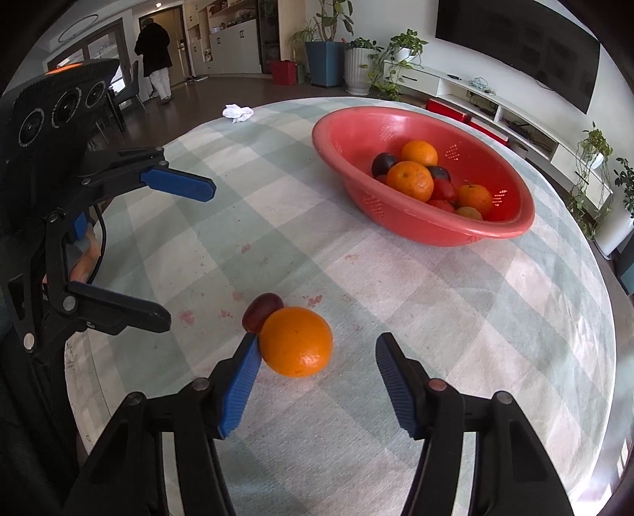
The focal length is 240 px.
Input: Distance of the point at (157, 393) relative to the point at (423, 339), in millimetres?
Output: 169 millimetres.
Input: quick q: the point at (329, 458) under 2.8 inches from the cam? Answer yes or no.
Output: No.
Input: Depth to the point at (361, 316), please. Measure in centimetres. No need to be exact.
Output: 15 centimetres.
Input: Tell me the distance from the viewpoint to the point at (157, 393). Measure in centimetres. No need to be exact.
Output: 11 centimetres.
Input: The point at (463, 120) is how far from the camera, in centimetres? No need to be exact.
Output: 141 centimetres.
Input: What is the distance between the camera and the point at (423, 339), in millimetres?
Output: 136 millimetres.
